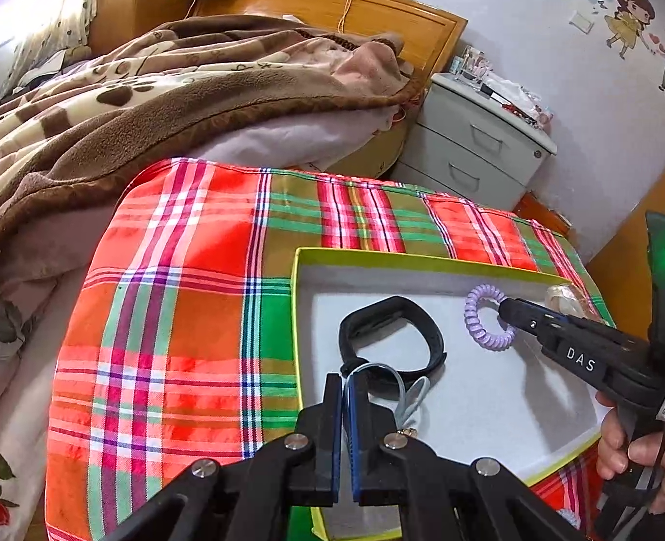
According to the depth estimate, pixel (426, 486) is 0.054m from the camera.
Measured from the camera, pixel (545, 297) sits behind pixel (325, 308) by 0.055m.
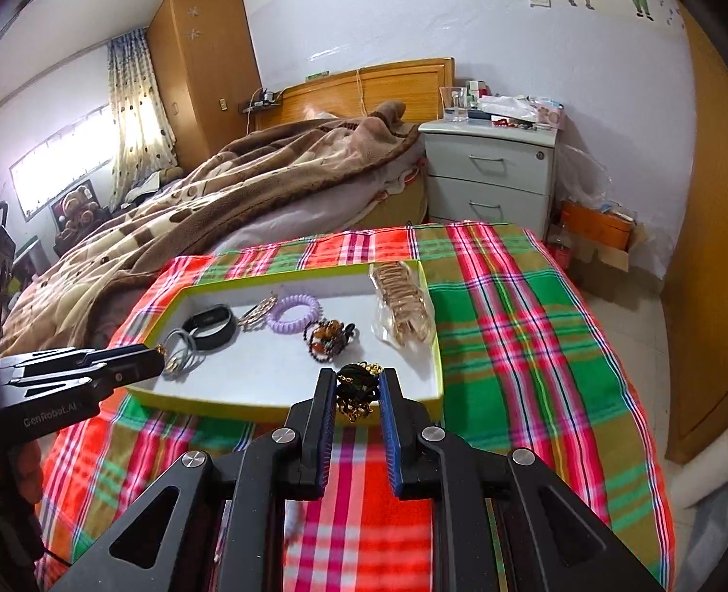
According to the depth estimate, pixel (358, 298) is 0.291m from the camera.
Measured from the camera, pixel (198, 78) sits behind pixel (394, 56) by 0.243m.
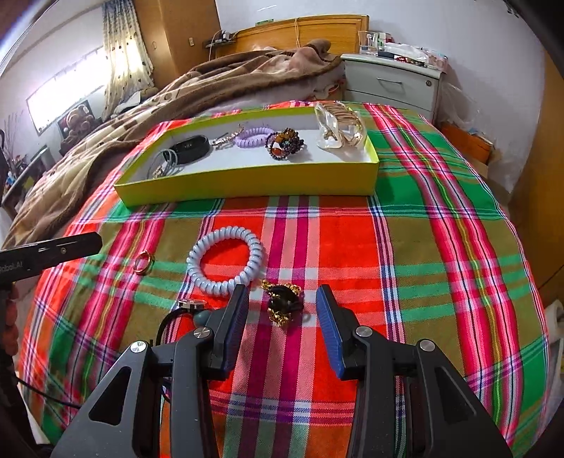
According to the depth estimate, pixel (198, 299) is 0.132m from the camera.
